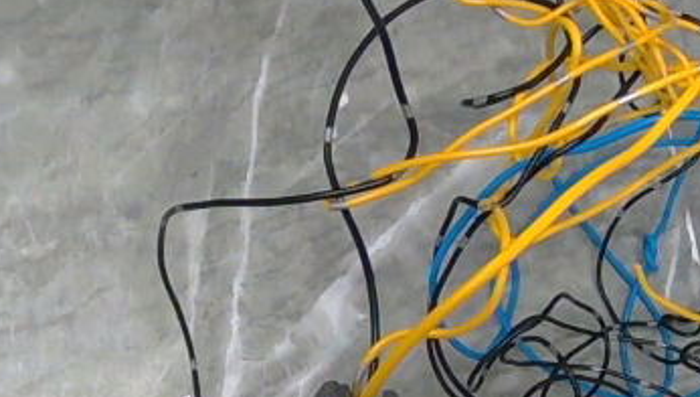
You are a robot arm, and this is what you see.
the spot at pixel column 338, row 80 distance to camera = 26.0 cm
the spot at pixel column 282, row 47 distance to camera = 26.0 cm
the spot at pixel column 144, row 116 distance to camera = 24.9 cm
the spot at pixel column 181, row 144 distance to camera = 24.8 cm
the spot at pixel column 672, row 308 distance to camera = 25.5 cm
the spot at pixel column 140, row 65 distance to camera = 25.2 cm
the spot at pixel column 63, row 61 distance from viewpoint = 25.0 cm
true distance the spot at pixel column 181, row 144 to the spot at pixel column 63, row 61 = 3.9 cm
